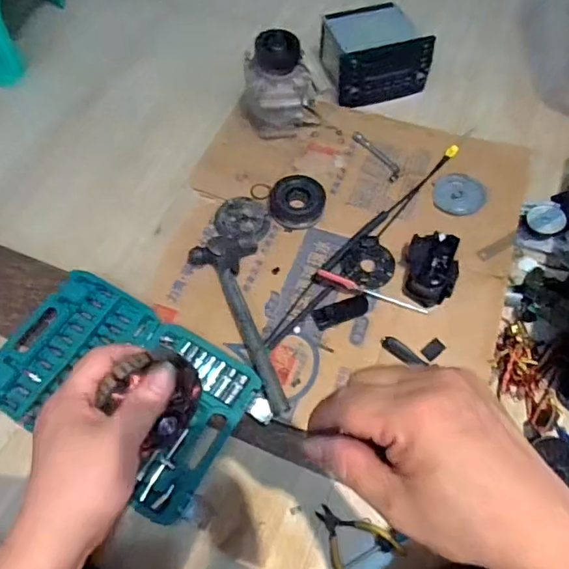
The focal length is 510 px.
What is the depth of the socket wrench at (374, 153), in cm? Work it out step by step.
Edges: (356, 131), (397, 179)
Physical size across the line of sight ≈ 12.9 cm
Apparent size = √((397 − 356)² + (179 − 131)²) = 63 px
Distance = focal length × physical size / apparent size = 510 × 12.9 / 63 = 104.4 cm
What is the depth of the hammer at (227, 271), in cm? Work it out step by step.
Edges: (196, 245), (289, 411)
Physical size across the line of sight ≈ 31.3 cm
Apparent size = √((289 − 196)² + (411 − 245)²) = 190 px
Distance = focal length × physical size / apparent size = 510 × 31.3 / 190 = 84.0 cm
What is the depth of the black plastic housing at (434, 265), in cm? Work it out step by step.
Edges: (430, 234), (430, 308)
Physical size across the line of sight ≈ 12.7 cm
Apparent size = 308 − 234 = 74 px
Distance = focal length × physical size / apparent size = 510 × 12.7 / 74 = 87.5 cm
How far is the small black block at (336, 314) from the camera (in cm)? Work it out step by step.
Edges: (313, 322), (368, 301)
Physical size across the line of sight ≈ 10.0 cm
Apparent size = √((368 − 313)² + (322 − 301)²) = 59 px
Distance = focal length × physical size / apparent size = 510 × 10.0 / 59 = 86.4 cm
